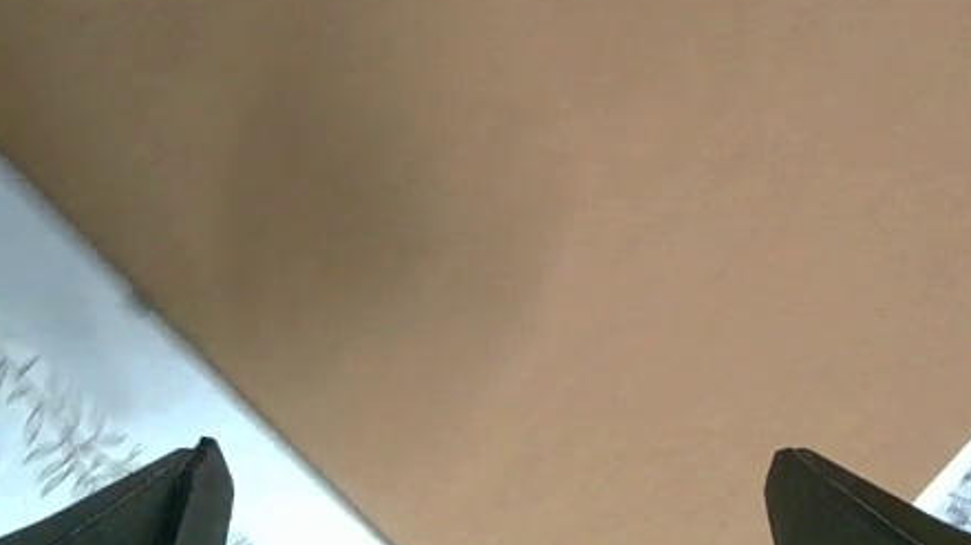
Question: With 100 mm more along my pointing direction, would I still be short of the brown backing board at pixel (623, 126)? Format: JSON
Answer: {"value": false}

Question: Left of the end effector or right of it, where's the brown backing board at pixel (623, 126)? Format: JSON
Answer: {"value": "right"}

